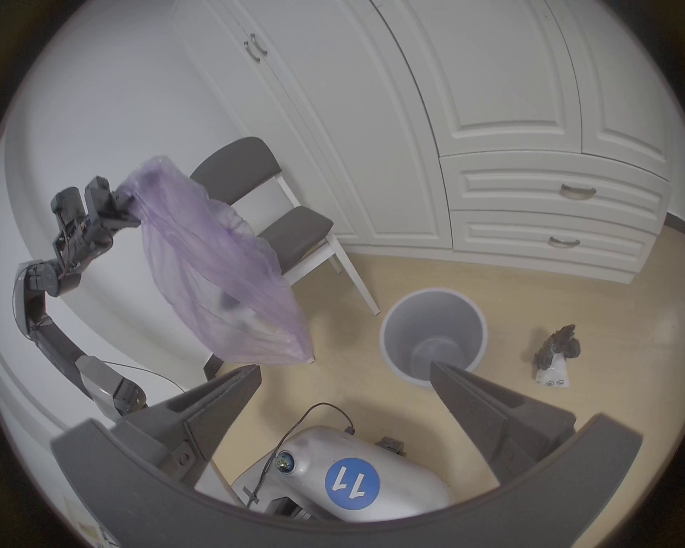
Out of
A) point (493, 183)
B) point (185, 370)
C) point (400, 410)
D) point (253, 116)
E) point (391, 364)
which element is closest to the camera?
point (391, 364)

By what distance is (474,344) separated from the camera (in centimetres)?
34.7

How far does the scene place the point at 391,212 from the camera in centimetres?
69.3

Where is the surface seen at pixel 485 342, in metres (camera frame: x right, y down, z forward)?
(0.269, 0.127, 0.280)

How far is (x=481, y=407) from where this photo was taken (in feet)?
0.16

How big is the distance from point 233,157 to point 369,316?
82.5 centimetres

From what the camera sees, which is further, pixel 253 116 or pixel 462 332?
pixel 253 116

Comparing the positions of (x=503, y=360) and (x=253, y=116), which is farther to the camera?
(x=253, y=116)

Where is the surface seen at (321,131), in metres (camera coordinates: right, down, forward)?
(-0.071, -0.502, 0.546)

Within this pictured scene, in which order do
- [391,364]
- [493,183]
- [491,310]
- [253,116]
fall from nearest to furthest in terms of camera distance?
[391,364], [493,183], [491,310], [253,116]

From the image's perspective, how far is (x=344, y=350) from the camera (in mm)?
685

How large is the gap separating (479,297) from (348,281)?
1.970 ft

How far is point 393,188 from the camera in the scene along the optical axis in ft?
1.98

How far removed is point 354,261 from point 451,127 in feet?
2.55

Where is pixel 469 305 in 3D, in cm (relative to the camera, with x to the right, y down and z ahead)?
(27.7, 6.6, 34.8)

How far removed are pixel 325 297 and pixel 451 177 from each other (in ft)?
2.45

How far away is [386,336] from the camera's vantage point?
41.0cm

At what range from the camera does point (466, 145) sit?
1.193ft

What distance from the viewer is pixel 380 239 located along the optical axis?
2.806 feet

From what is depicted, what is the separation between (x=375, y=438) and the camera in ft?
1.40

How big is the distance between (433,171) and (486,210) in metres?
0.21

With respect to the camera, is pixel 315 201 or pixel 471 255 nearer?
pixel 471 255

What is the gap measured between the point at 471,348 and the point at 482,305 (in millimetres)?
248
